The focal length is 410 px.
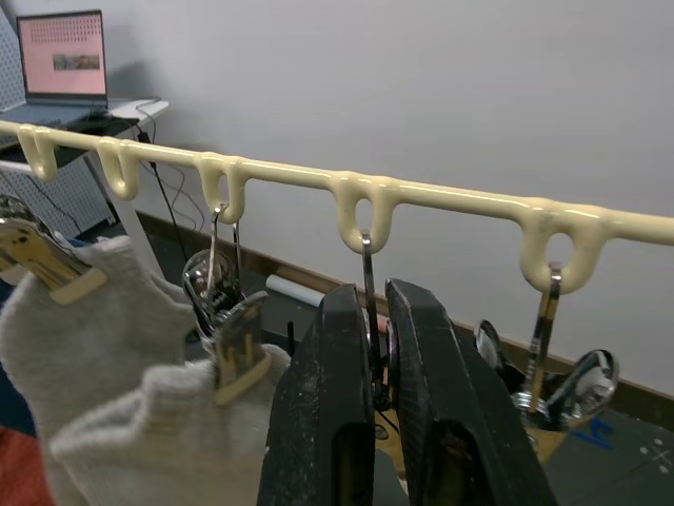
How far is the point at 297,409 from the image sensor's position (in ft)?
0.209

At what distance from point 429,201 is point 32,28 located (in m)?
1.333

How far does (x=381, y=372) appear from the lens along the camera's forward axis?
8.7 centimetres

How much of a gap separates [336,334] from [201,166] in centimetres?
9.2

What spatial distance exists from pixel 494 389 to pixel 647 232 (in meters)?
0.057

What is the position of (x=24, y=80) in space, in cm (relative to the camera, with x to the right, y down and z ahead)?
(-82.6, -44.4, 107.7)

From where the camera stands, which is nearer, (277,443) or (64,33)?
(277,443)

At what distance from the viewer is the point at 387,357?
92 millimetres

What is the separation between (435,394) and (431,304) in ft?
0.080

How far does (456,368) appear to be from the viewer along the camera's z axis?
6.7 cm

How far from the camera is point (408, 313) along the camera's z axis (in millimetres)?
81

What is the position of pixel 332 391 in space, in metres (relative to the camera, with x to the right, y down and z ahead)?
(-0.001, 0.022, 0.063)

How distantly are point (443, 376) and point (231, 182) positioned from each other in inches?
3.87

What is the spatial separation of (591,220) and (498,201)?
25 millimetres

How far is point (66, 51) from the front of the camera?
101.0 cm

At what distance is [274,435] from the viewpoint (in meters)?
0.063

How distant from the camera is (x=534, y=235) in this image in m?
0.096

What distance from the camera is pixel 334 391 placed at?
63 millimetres

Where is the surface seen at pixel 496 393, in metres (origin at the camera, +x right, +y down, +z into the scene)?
(0.026, 0.023, 0.066)
